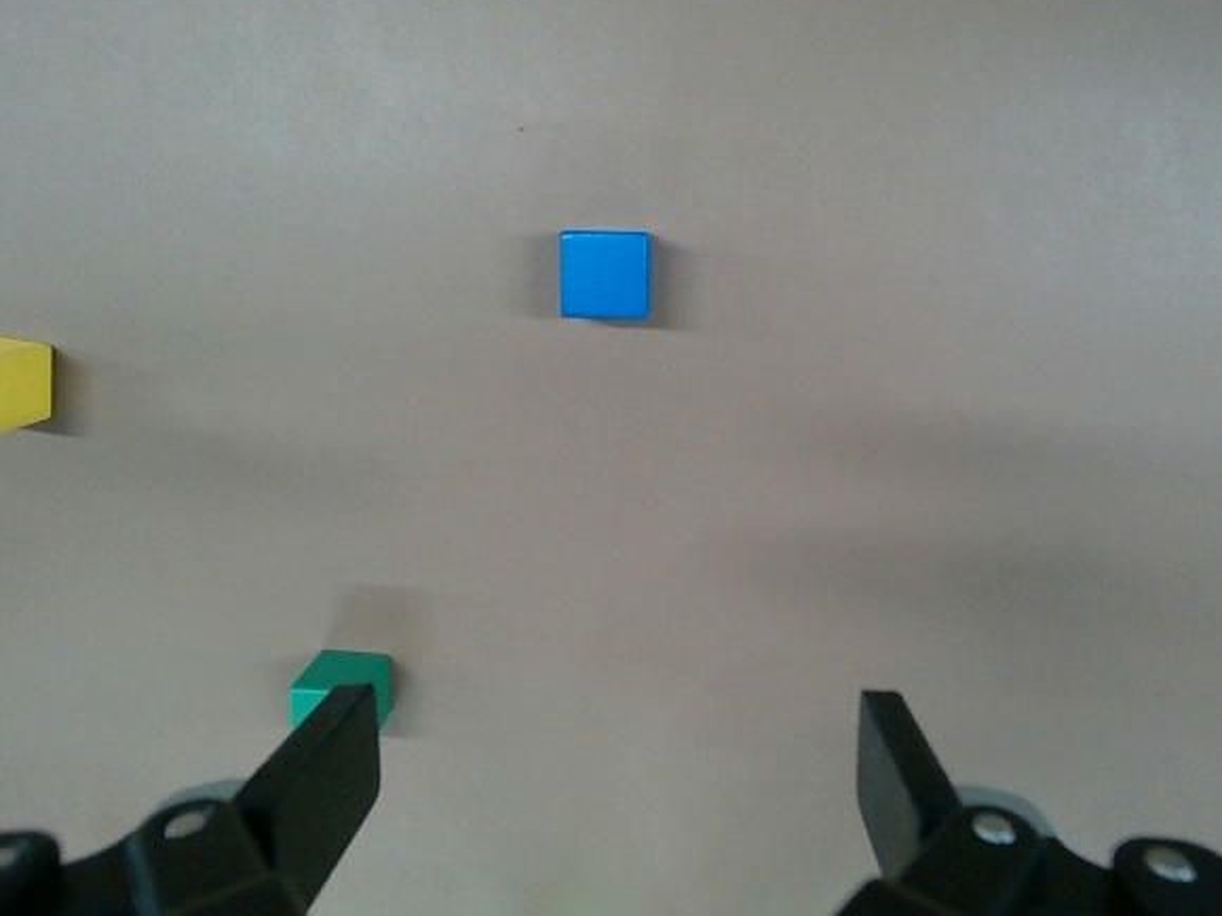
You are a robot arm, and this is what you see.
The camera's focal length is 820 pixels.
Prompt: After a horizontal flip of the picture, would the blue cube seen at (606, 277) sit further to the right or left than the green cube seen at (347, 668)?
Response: Left

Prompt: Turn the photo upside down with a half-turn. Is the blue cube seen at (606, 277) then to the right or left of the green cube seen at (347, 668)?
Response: Left

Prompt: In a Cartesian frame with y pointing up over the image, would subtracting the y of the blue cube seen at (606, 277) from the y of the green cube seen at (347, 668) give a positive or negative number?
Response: Negative

